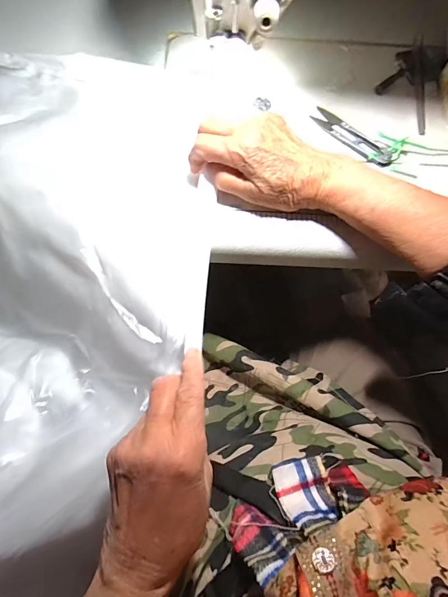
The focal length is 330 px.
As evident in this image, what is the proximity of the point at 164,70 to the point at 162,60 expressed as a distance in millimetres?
16

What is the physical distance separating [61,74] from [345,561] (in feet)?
1.645

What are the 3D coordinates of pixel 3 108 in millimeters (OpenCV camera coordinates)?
(-220, -190, 330)

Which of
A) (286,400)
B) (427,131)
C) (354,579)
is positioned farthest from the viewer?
(286,400)

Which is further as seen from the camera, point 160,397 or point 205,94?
point 205,94

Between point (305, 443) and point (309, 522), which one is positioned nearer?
point (309, 522)

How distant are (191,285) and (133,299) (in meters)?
0.052

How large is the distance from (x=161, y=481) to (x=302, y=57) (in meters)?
0.458

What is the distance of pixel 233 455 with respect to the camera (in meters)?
0.356

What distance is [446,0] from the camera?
351mm

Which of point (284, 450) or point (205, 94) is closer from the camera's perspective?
point (284, 450)

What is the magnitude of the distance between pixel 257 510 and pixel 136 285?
8.60 inches

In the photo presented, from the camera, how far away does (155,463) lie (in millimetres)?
195

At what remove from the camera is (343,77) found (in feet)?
1.260

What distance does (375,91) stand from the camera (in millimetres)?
369

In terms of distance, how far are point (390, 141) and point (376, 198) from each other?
114 millimetres

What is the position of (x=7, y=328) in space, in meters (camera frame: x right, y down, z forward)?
(-0.216, 0.030, 0.329)

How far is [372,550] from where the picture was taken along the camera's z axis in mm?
210

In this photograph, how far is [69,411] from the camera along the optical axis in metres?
0.289

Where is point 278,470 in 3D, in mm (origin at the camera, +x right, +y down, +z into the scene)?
(50, 158, 303)

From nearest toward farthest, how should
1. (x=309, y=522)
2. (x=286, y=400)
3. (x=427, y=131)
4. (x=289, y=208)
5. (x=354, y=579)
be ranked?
(x=354, y=579) → (x=309, y=522) → (x=289, y=208) → (x=427, y=131) → (x=286, y=400)

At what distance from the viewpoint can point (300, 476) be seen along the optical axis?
11.42 inches

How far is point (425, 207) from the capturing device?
26.8 centimetres
